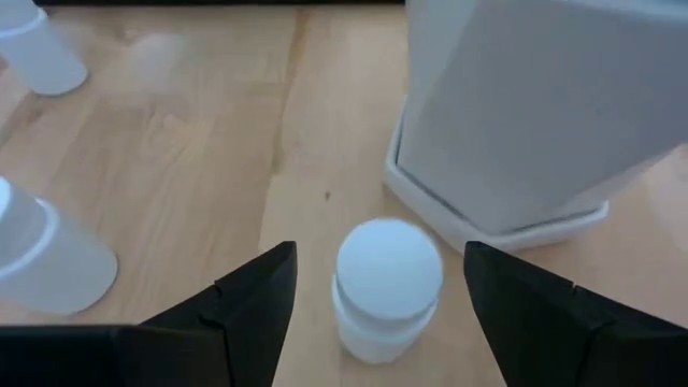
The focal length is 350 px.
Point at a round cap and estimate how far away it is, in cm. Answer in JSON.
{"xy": [388, 259], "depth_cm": 11.6}
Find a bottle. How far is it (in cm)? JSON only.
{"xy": [58, 263], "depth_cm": 14.8}
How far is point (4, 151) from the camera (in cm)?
23.2
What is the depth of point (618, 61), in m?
0.083
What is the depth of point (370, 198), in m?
0.210
